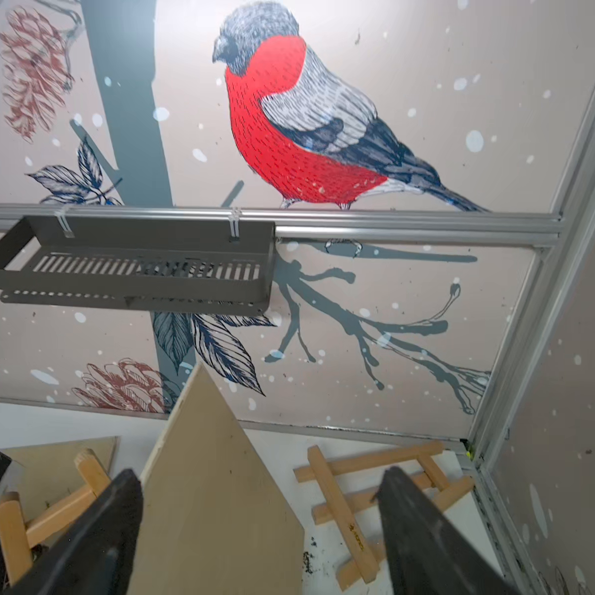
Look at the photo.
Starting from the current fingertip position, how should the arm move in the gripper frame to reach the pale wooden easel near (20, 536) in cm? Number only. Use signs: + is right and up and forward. [-23.5, -25.3, 12.7]
